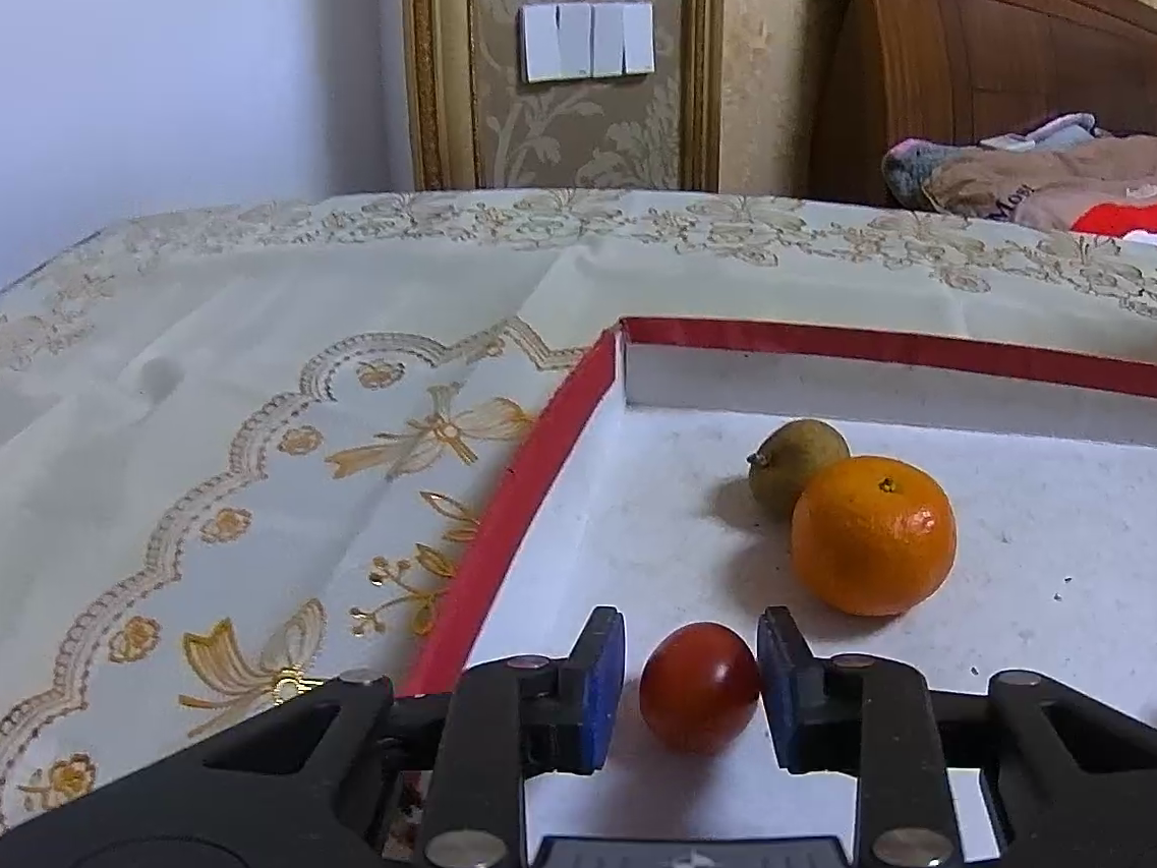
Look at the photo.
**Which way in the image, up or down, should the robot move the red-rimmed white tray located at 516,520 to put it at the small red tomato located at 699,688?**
Down

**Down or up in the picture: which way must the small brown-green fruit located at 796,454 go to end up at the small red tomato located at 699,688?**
Down

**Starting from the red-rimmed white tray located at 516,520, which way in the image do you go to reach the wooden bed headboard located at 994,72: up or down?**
Up

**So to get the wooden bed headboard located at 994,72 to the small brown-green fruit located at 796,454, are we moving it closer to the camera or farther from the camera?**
Closer

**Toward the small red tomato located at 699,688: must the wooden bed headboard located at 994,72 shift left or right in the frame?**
Left

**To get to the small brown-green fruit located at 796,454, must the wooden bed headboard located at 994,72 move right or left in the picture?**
Left

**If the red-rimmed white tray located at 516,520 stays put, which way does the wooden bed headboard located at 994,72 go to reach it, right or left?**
Left

